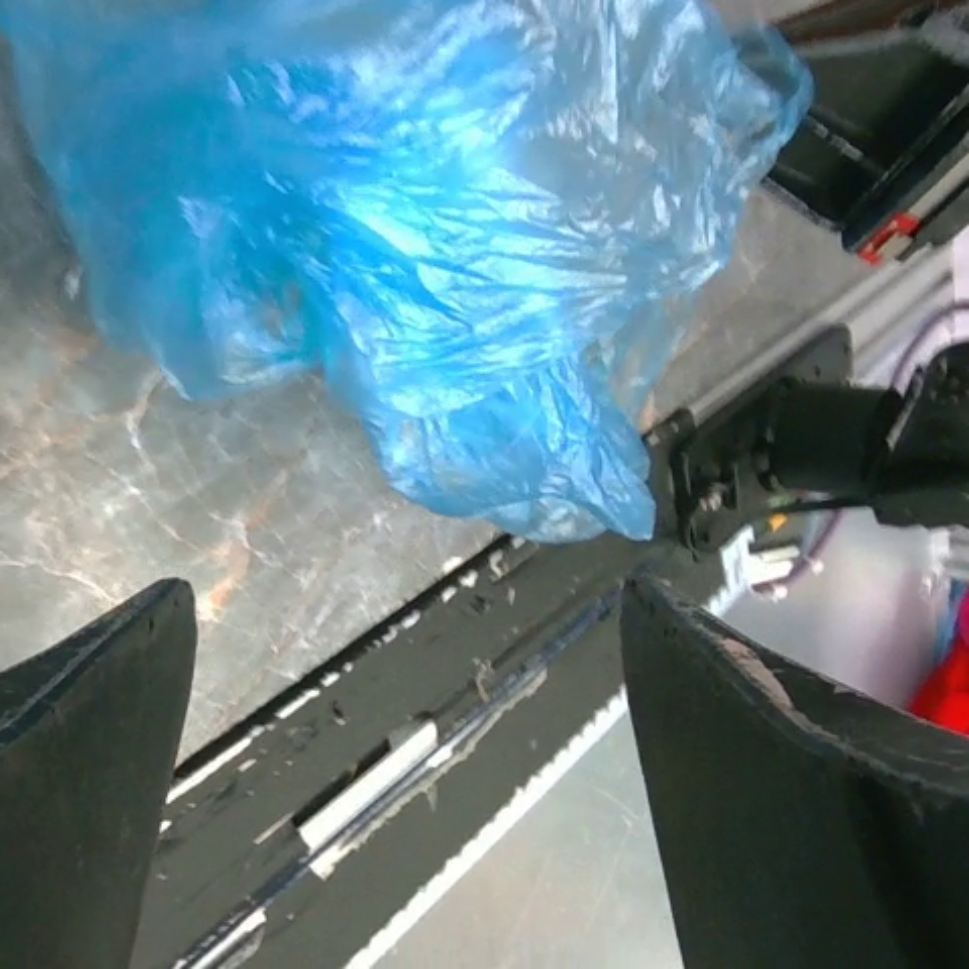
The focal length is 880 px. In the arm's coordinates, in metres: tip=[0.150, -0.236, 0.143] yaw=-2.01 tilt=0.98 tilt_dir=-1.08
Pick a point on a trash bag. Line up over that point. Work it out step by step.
Trash bag: pixel (404, 192)
Where the gripper would land: (92, 501)
Offset right in the image ≈ 0.018 m
Offset up in the image ≈ 0.072 m
Image right, in the arm's axes = (cos(yaw), sin(yaw)) = (cos(-2.01), sin(-2.01)) = (-0.425, -0.905)
Image up, in the arm's axes = (-sin(yaw), cos(yaw)) = (0.905, -0.425)
Move = offset right * image right + offset up * image up = 0.018 * (-0.425, -0.905) + 0.072 * (0.905, -0.425) = (0.058, -0.047) m
Goal = tip + move = (0.150, -0.236) + (0.058, -0.047) = (0.208, -0.283) m
Distance to move = sqrt(0.058^2 + (-0.047)^2) = 0.075 m
Lined up before moving (within 0.02 m)? 0.075 >= 0.02, so no
